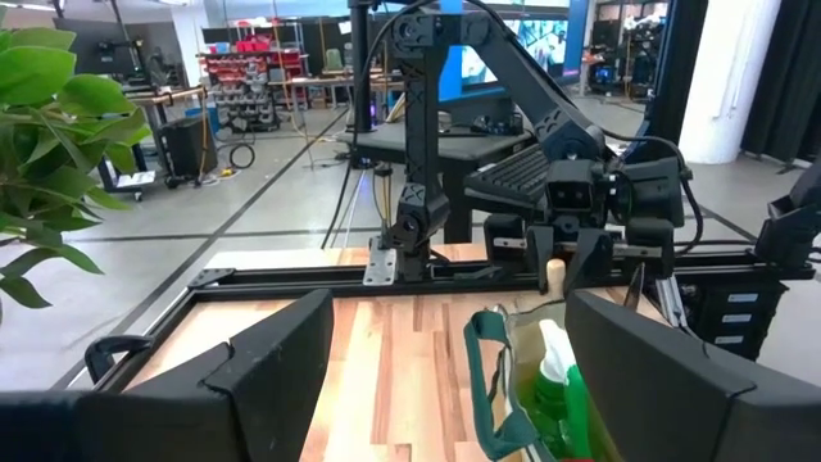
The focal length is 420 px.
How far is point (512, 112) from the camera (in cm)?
109.1
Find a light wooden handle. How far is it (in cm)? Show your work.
Location: (554, 267)
Opposite edges: (555, 259), (555, 299)
Size in pixels = 299 − 259 = 40 px
Real size ≈ 3.9 cm
Depth = focal length × real size / size in pixels = 420 × 3.9 / 40 = 41.0 cm
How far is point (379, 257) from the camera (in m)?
0.744
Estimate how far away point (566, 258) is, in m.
0.442
